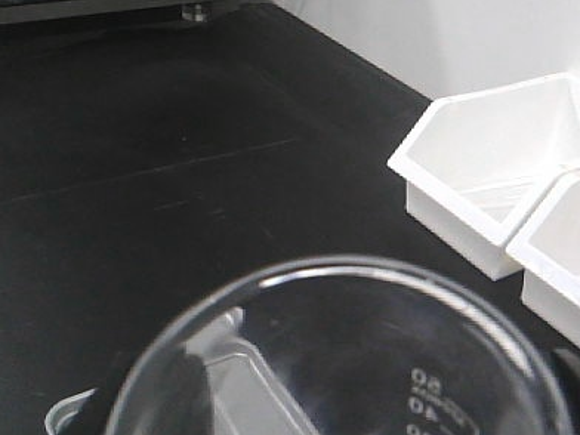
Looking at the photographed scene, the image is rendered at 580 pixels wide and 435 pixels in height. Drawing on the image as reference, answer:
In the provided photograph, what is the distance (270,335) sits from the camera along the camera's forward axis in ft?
0.384

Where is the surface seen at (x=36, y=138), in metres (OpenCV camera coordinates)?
(-0.269, -0.085, 0.808)

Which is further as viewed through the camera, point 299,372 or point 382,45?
point 382,45

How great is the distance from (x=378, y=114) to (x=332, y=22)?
0.270 m

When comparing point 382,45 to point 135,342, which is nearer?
point 135,342

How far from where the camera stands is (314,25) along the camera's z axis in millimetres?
1162

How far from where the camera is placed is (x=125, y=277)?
2.008 feet

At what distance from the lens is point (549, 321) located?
0.576m

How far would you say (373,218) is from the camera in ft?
2.309

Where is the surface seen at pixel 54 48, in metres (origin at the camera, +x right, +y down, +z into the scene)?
(-0.319, -0.231, 1.024)

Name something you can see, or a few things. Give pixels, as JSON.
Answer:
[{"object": "beaker", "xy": [344, 428]}, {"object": "silver tray", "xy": [67, 410]}]

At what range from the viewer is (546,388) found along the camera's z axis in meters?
0.099

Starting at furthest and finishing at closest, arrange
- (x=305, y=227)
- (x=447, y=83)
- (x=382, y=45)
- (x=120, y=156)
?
(x=382, y=45)
(x=447, y=83)
(x=120, y=156)
(x=305, y=227)

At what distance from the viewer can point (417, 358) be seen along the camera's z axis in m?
0.115

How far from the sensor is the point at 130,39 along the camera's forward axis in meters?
1.077

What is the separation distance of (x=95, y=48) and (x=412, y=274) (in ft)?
3.285

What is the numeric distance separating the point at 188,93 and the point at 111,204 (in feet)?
0.880

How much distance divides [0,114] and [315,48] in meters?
0.454
